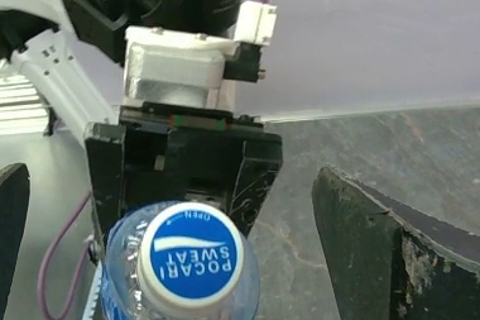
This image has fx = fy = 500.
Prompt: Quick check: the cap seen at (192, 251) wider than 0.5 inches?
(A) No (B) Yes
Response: (B)

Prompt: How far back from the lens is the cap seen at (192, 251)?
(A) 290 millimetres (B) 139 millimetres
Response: (B)

